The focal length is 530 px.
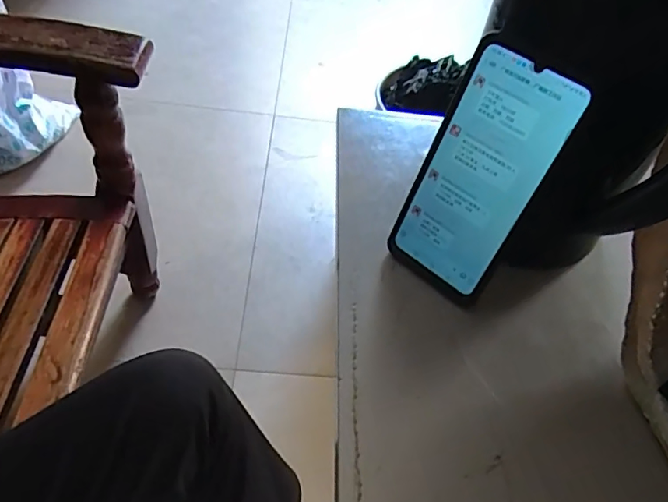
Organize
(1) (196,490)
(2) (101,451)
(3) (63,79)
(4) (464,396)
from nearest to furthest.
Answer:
(4) (464,396) → (2) (101,451) → (1) (196,490) → (3) (63,79)

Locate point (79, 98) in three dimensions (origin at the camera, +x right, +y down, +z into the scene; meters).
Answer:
(-0.320, -0.192, 0.665)

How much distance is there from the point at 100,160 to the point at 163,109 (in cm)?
77.7

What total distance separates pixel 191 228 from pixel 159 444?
0.775 metres

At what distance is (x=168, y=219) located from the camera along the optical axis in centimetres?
115.2

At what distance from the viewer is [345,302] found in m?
0.371

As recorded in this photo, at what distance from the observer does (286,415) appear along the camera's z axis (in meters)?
0.905

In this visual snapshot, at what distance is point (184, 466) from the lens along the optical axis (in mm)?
444

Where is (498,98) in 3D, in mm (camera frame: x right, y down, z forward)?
(100, -92, 321)

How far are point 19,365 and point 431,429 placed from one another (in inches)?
19.37

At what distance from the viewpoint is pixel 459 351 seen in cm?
35.6

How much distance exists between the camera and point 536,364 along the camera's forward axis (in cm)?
35.9

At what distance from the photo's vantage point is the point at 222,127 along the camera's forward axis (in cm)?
145.9

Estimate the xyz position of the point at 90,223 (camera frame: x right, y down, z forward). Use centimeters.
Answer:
(-34.0, -3.9, 73.8)

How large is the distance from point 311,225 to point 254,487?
75.5 cm

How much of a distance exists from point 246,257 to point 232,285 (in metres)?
0.076

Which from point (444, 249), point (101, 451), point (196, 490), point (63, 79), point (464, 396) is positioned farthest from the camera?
point (63, 79)

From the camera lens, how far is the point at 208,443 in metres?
0.469

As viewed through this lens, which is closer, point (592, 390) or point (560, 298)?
point (592, 390)

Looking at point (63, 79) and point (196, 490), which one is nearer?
point (196, 490)

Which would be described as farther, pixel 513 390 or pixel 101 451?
pixel 101 451

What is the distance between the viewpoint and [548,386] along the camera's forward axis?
34.9cm
